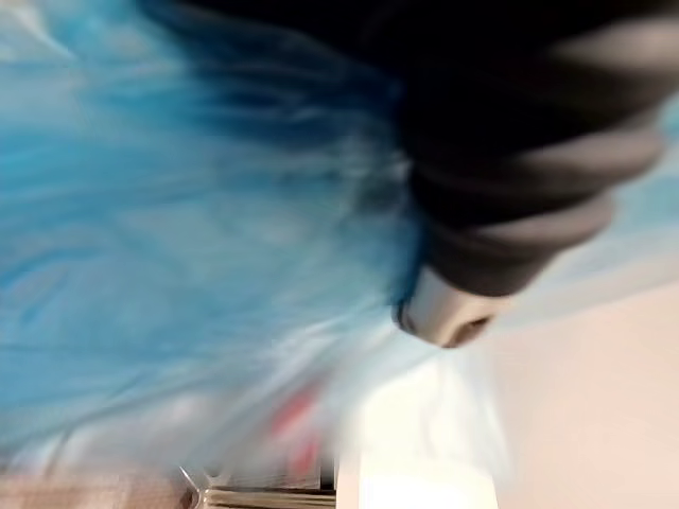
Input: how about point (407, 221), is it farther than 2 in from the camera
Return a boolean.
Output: true
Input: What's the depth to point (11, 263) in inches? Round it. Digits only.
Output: 3
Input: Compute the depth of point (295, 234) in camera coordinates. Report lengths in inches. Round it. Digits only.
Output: 4
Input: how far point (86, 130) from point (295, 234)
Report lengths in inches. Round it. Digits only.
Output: 2
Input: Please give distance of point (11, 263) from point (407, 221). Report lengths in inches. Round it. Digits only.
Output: 4
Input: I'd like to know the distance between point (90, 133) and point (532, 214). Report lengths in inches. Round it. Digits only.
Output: 4
